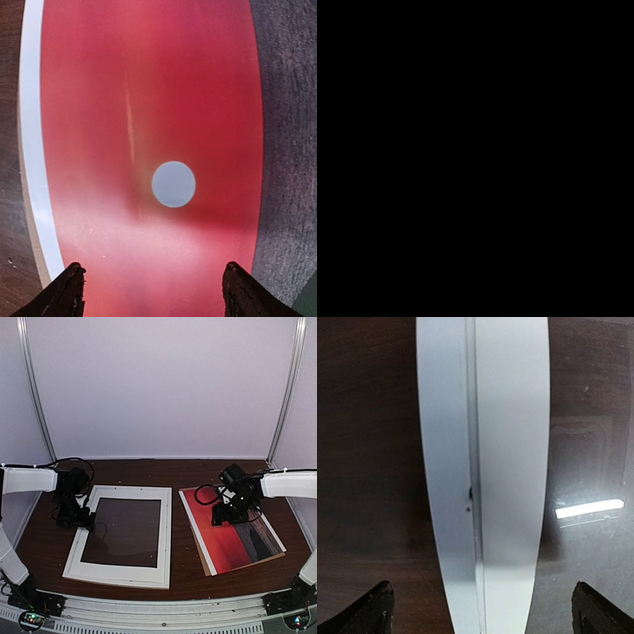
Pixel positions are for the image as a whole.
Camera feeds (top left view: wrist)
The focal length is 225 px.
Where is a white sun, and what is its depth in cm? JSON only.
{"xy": [172, 183], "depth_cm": 12.2}
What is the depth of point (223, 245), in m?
0.123
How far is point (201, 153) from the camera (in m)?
0.118
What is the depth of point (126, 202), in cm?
12.8
